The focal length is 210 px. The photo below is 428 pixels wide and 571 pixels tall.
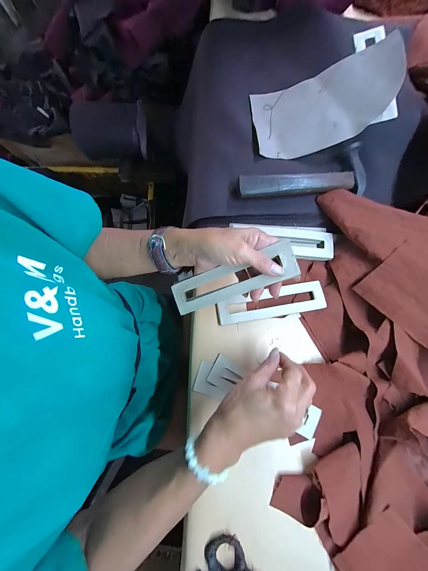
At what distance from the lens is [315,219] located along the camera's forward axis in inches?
13.25

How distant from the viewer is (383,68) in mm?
307

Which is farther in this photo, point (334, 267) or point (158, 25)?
point (158, 25)

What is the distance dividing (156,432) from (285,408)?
282 millimetres

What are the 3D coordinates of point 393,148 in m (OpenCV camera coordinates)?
(0.270, -0.206, 0.314)

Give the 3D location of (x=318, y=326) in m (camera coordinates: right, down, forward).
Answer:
(0.155, 0.060, 0.308)

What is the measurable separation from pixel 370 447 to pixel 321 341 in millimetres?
134

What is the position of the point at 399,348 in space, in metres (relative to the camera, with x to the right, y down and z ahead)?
(0.230, 0.078, 0.259)

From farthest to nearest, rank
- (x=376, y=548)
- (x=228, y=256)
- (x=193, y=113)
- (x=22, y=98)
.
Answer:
(x=22, y=98)
(x=193, y=113)
(x=376, y=548)
(x=228, y=256)

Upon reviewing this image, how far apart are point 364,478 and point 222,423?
0.664 ft

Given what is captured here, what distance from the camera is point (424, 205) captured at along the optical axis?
283mm

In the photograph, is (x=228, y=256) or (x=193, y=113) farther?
(x=193, y=113)

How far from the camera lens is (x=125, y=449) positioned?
344 millimetres

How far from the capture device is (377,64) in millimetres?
313

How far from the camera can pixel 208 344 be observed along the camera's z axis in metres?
0.30

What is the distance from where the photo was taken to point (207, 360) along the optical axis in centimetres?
29.9

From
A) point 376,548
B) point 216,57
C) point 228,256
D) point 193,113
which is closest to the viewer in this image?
point 228,256

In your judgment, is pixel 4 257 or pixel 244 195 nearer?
pixel 4 257

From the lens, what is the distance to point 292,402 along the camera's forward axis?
20.0 centimetres

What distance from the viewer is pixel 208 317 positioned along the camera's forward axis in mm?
309

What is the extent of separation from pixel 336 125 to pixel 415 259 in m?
0.23

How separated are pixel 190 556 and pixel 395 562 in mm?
234

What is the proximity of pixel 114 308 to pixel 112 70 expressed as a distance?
2.733 feet
